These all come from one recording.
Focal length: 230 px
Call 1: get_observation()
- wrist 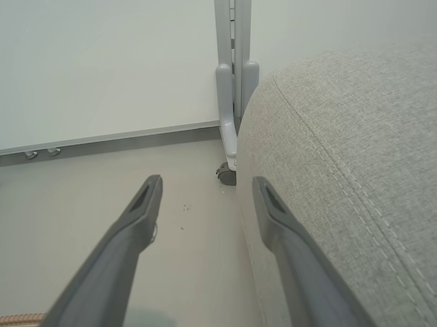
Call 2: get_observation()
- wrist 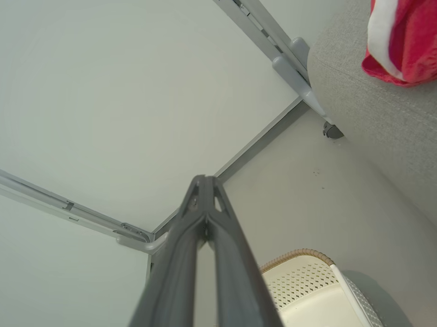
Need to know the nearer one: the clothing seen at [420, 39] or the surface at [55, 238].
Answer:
the clothing seen at [420, 39]
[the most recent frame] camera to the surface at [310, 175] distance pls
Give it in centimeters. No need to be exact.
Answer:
69 cm
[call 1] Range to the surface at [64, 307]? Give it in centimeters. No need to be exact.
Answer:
5 cm
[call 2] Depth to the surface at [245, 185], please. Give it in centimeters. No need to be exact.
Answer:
89 cm
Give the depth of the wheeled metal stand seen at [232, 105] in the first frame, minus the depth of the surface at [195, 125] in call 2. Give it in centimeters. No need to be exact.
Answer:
-18 cm
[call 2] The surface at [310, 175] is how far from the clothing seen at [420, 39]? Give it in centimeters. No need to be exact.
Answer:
53 cm
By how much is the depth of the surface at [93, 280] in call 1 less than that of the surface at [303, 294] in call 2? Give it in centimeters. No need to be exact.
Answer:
44 cm
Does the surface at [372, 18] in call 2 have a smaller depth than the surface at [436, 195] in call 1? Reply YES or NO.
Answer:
NO
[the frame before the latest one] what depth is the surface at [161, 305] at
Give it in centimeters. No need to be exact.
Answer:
39 cm
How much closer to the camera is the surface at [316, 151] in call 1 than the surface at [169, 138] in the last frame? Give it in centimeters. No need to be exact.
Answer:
65 cm
